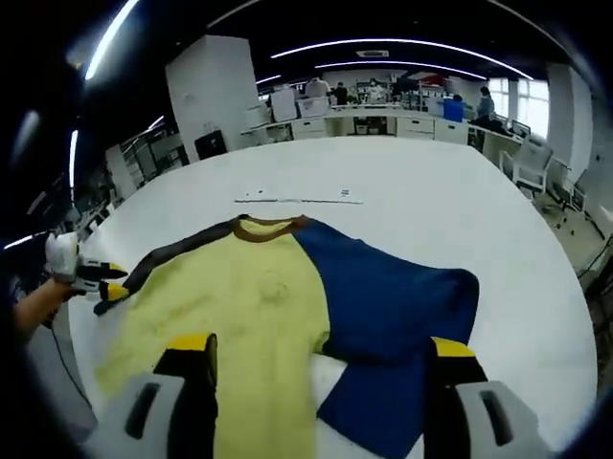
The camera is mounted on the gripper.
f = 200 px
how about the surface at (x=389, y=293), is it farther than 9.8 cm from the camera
Yes
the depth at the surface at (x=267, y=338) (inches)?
7.0 in
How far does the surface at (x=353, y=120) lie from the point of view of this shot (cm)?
379.9 cm
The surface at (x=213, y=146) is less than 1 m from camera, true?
No
